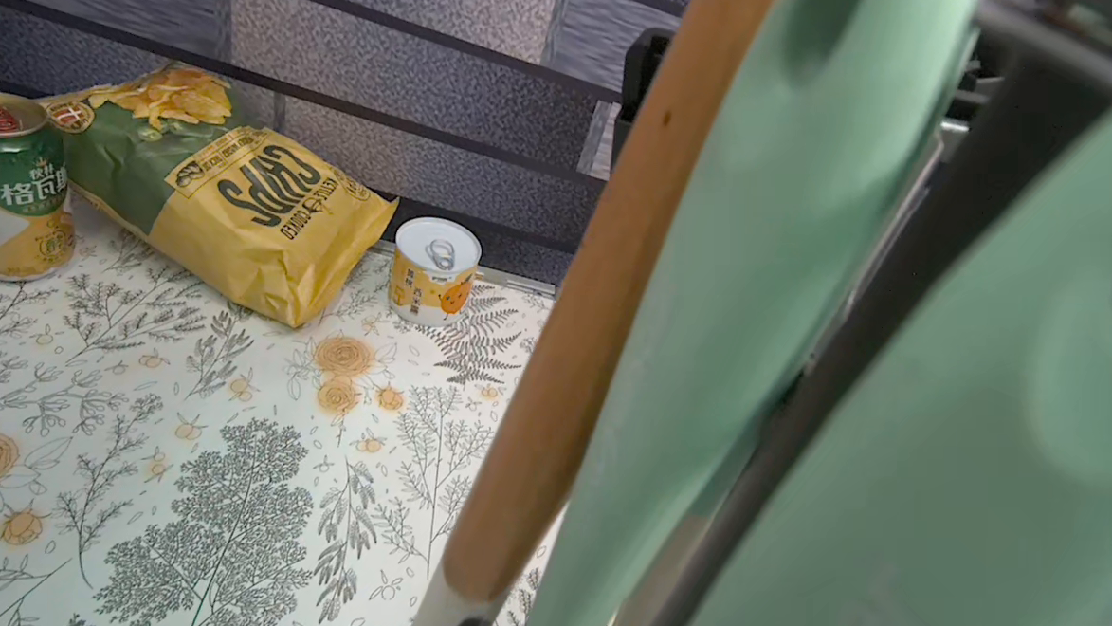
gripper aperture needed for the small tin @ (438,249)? I'd estimate 6.8cm.
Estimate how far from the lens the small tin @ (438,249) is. Roughly 56.9cm from the viewpoint.
